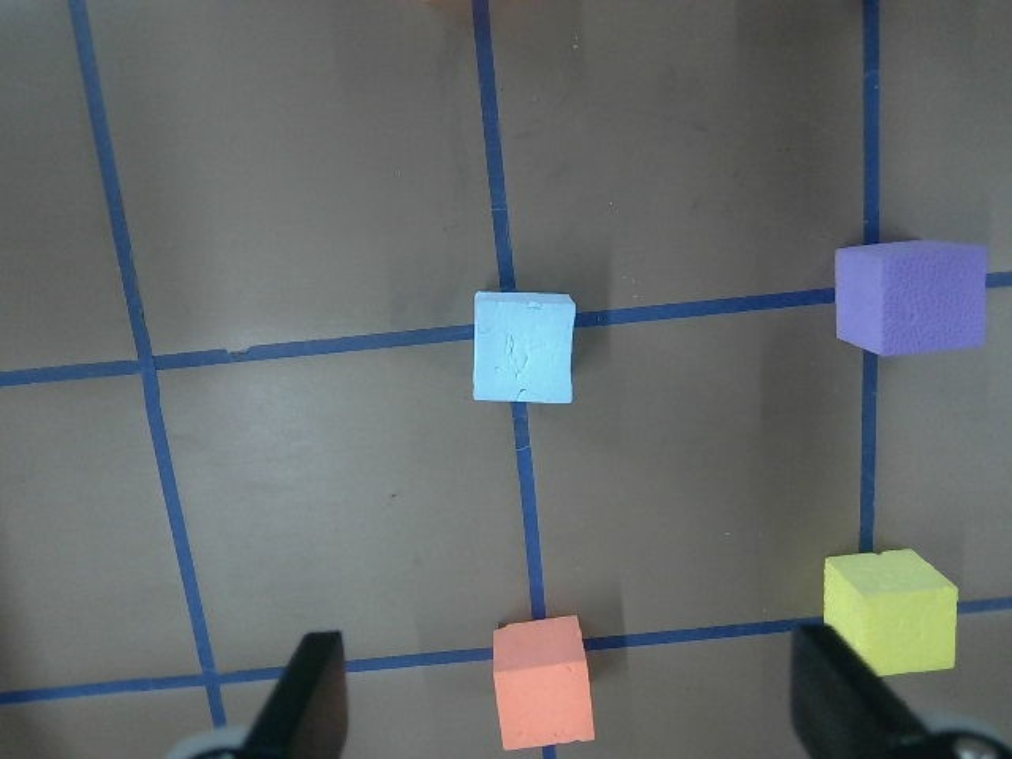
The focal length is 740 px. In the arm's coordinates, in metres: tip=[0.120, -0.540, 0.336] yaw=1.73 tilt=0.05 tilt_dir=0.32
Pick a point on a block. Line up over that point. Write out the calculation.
Block: at (539, 660)
Where the gripper would land: (527, 404)
Gap right in the image ~ 0.005 m
Gap up in the image ~ -0.174 m
Image right, in the arm's axes = (cos(yaw), sin(yaw)) = (cos(1.73), sin(1.73)) = (-0.159, 0.987)
Image up, in the arm's axes = (-sin(yaw), cos(yaw)) = (-0.987, -0.159)
Move = gap right * image right + gap up * image up = 0.005 * (-0.159, 0.987) + (-0.174) * (-0.987, -0.159) = (0.171, 0.033) m
Target = tip + move = (0.120, -0.540) + (0.171, 0.033) = (0.291, -0.507) m
Length of the move = sqrt(0.171**2 + 0.033**2) = 0.174 m
Lined up already (within 0.02 m)? 0.174 >= 0.02, so no
